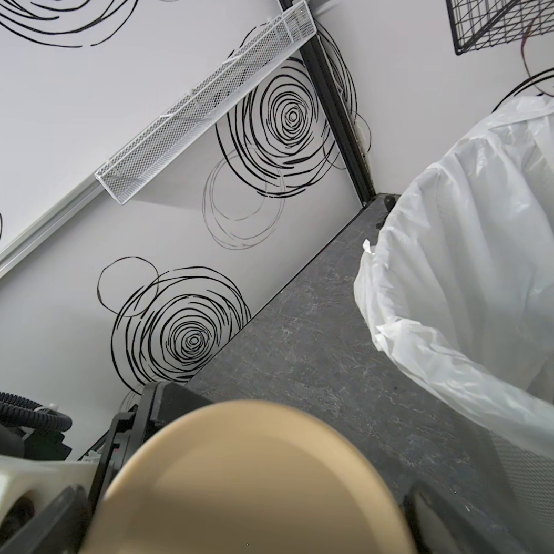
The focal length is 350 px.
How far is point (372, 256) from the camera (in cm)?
30.2
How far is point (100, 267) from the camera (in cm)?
67.5
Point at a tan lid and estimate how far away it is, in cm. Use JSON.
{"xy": [244, 511], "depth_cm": 8.4}
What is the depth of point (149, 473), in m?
0.087
